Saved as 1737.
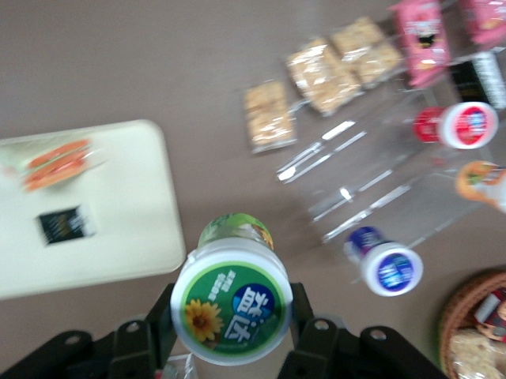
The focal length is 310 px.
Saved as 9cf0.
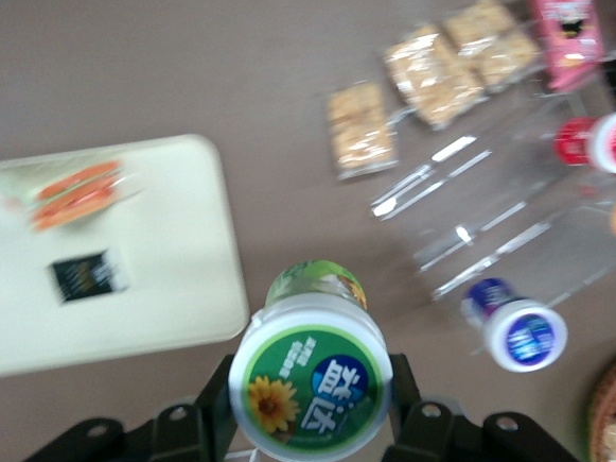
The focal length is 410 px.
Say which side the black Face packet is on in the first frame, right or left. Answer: left
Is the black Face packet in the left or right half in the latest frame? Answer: left
